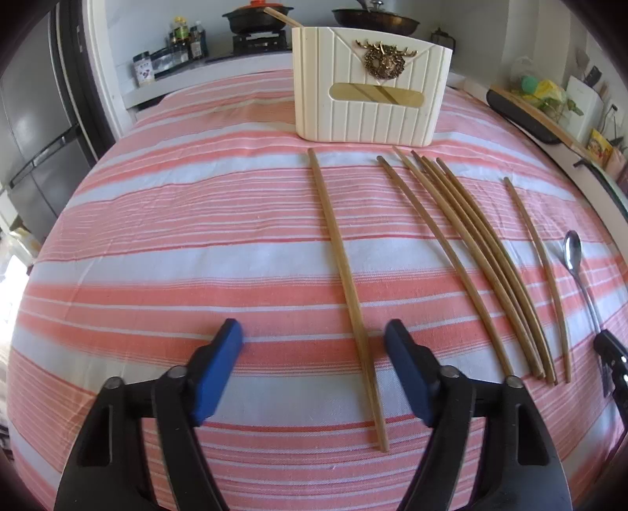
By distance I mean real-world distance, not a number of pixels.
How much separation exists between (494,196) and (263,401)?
0.26 m

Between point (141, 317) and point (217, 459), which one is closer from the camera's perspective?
point (217, 459)

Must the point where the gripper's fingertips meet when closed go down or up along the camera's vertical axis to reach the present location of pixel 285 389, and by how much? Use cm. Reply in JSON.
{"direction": "down", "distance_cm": 2.6}

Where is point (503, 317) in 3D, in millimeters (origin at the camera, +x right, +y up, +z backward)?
(125, -37, -118)

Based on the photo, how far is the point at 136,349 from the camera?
10.9 cm

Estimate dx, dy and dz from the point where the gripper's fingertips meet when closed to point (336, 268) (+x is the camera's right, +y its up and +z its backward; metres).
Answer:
(0.014, 0.030, -0.012)

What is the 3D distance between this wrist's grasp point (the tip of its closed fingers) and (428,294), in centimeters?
7.1

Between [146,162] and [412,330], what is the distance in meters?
0.32

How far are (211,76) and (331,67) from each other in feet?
1.67

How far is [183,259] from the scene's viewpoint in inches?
5.78

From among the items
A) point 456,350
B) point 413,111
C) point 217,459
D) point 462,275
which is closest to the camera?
point 217,459

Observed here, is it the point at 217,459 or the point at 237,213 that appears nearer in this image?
the point at 217,459

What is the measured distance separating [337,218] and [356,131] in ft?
0.40

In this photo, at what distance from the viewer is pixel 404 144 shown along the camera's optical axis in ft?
0.76

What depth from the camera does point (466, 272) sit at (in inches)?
5.30

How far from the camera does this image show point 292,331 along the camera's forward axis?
0.12m

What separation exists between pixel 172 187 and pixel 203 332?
151 mm

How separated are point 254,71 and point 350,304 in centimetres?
63.5

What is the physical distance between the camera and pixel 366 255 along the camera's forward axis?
14.8 cm

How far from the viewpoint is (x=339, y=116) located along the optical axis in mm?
210

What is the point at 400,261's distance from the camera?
0.475 feet

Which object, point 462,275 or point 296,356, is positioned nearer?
point 296,356

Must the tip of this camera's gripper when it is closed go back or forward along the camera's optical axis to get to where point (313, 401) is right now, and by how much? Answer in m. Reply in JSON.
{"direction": "back", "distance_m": 0.031}

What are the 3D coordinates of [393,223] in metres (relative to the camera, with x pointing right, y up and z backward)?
(0.058, 0.026, -0.164)

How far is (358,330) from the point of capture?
120mm

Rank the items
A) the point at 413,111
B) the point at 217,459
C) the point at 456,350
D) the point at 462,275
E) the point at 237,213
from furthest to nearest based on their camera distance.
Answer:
the point at 413,111 > the point at 237,213 > the point at 462,275 > the point at 456,350 > the point at 217,459

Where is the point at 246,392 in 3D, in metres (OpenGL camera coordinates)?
(-0.031, -0.064, -0.101)
